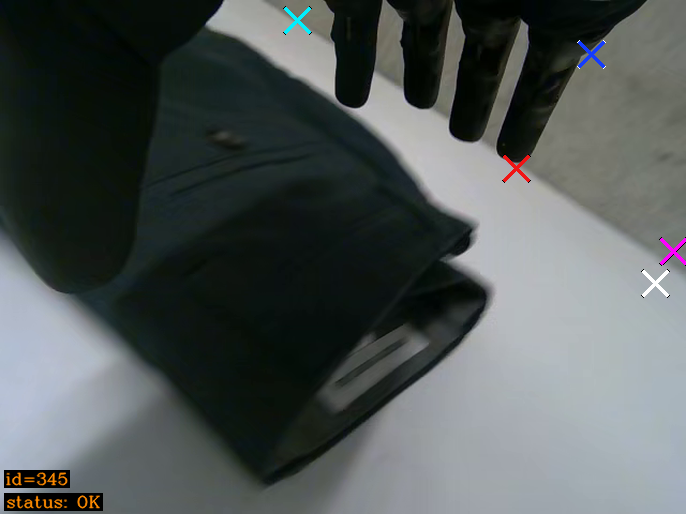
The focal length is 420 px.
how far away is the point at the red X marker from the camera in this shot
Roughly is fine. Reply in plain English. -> Looks like 60 centimeters.
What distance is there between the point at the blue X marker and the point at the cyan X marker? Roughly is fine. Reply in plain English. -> Just about 45 centimeters.
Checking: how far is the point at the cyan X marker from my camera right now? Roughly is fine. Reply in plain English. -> Estimated at 70 centimeters.
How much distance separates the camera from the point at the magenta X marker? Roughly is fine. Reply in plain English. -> Somewhere near 57 centimeters.
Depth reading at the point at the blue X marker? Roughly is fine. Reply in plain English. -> Maybe 53 centimeters.
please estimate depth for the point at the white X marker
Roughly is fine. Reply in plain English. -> Maybe 51 centimeters.
